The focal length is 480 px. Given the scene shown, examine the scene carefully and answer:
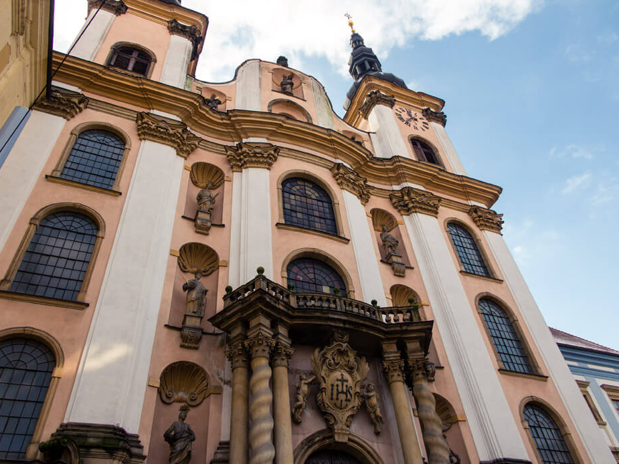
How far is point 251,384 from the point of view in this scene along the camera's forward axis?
35.3ft

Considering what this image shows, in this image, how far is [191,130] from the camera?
1803cm

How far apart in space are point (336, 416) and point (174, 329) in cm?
451

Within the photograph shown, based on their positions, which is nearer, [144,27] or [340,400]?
[340,400]

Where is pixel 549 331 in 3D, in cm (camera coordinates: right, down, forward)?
(893, 373, 1824)

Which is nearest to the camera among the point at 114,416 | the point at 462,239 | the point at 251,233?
the point at 114,416

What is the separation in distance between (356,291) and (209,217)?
517 centimetres

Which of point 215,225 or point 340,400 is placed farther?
point 215,225

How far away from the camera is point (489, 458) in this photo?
13.6 metres

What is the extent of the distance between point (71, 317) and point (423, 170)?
15891mm

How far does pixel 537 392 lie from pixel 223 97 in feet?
54.8

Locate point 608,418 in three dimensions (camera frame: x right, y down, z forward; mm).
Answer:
(12514, 7828, 20525)

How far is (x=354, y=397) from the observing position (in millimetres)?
11878

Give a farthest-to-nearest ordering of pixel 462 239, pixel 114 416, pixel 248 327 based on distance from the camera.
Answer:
1. pixel 462 239
2. pixel 248 327
3. pixel 114 416

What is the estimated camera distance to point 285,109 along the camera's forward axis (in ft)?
73.3

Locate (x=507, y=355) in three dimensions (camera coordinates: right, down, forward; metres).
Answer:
(6.87, 4.29, 16.95)

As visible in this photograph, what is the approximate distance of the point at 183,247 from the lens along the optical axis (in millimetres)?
14267

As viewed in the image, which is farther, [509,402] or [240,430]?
[509,402]

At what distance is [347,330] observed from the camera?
1240 cm

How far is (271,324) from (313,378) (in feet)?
5.69

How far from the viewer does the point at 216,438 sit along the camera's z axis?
10856 millimetres

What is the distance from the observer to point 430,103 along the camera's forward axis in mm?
28346

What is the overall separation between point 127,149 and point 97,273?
17.3ft
